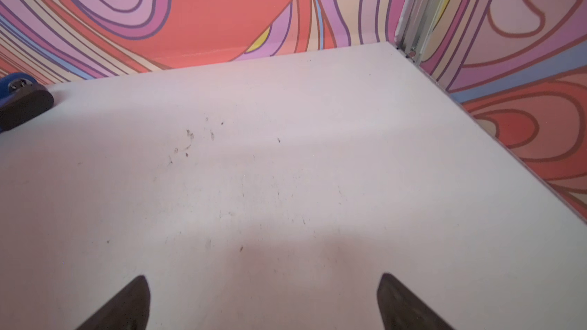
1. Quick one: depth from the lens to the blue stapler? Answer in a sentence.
The distance from the camera to the blue stapler comes out to 292 millimeters.
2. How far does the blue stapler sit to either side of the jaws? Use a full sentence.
The sideways correction needed to align the end effector with the blue stapler is 329 millimeters to the left.
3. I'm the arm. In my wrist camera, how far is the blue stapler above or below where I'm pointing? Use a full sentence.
The gripper's vertical error to the blue stapler, expressed in its own frame, is 9 millimeters up.
